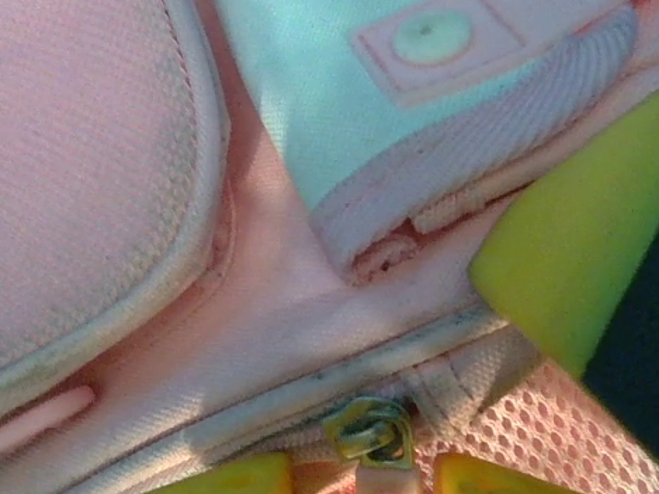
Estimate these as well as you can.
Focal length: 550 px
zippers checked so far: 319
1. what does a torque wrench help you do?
it lets you tighten a bolt or nut to a specific torque.
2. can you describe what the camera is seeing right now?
it's a close-up of a pink fabric bag with piped seams, a metal zipper pull near the bottom and some pink mesh at the lower right. a mint-green section with a small patch sits near the top. yellow-green gripper parts poke in at the right and bottom edges.
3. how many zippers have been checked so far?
319 zippers have been checked so far.
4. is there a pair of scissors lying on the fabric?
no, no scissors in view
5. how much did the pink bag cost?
can't tell from the photo
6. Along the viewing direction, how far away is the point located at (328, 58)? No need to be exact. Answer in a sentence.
It's about 0.10 m away.
